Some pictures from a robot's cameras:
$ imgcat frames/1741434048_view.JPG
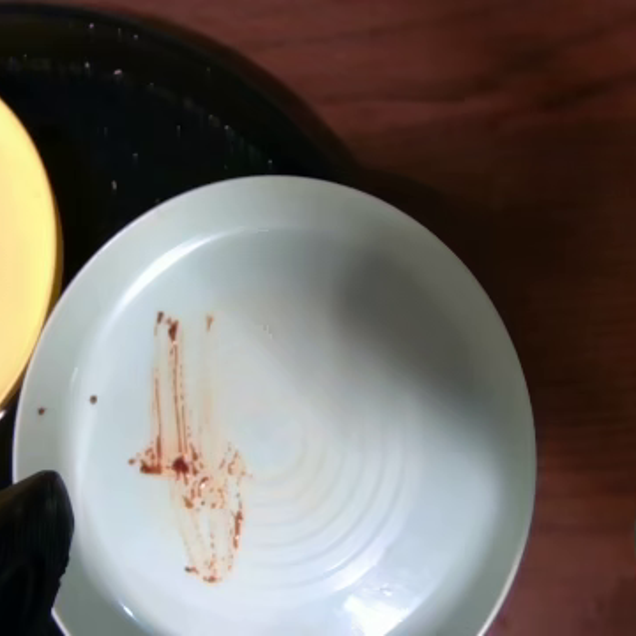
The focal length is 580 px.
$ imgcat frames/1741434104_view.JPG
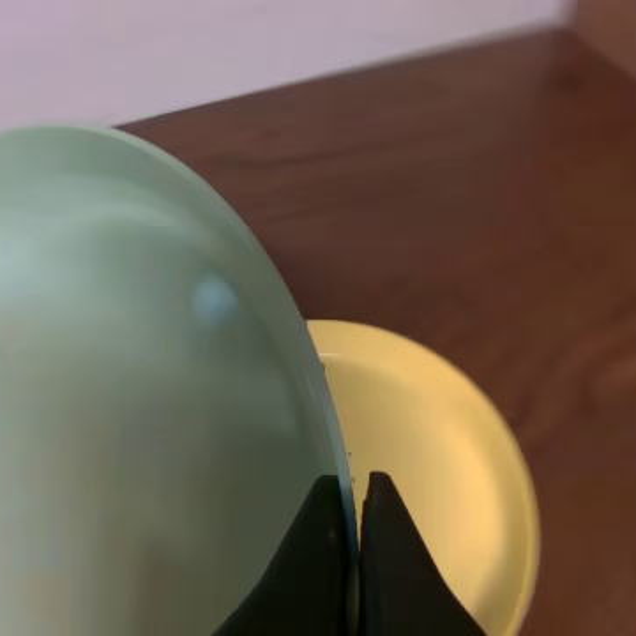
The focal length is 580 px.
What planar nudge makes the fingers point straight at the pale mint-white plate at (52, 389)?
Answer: Shift it 5.9 centimeters to the left and 1.0 centimeters up.
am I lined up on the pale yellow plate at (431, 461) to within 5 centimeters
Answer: nope
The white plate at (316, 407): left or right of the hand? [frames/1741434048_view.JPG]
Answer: I'm going with left.
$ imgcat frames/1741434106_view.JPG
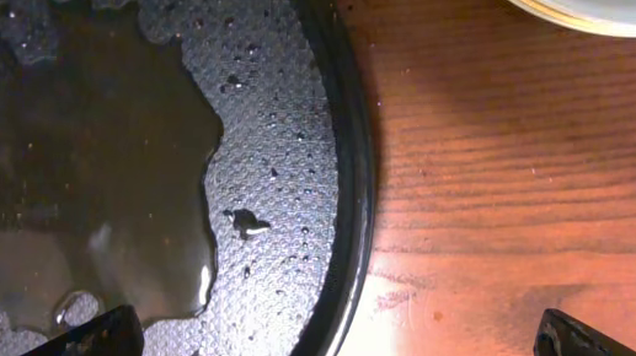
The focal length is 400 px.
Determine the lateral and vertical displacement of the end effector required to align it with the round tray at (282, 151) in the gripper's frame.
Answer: Adjust 2.4 centimeters to the left and 1.5 centimeters up.
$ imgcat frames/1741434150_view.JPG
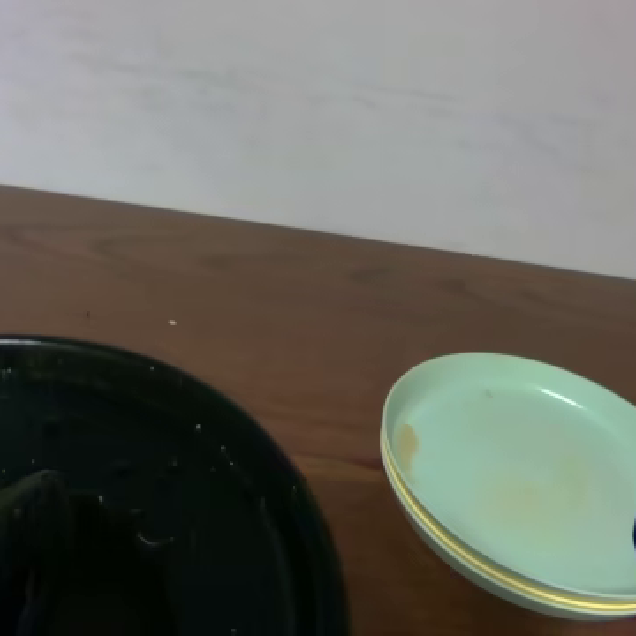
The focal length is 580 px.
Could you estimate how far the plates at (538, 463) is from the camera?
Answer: Roughly 35.9 centimeters.
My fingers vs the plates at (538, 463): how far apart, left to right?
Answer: Best guess: 11.9 centimeters to the right.
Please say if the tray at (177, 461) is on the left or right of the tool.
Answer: Looks like left.
